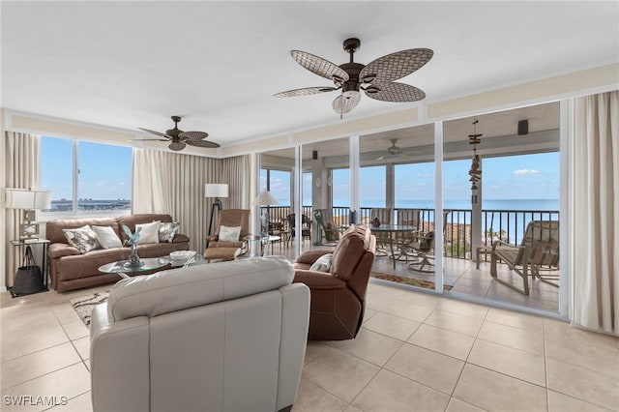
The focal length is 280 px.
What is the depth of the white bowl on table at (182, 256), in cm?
353.7
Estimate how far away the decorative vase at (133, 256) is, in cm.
320.7
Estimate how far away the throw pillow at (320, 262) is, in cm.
254.1
